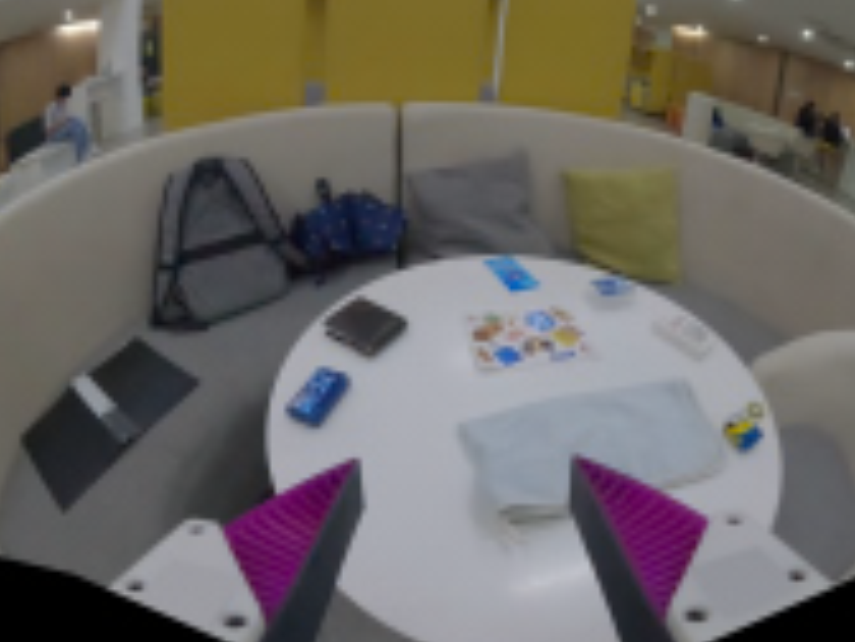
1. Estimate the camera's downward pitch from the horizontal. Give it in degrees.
37
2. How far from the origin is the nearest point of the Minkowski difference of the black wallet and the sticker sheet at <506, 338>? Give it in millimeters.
110
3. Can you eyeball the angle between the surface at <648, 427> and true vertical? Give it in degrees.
87
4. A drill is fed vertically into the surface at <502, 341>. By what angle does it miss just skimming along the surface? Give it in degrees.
89
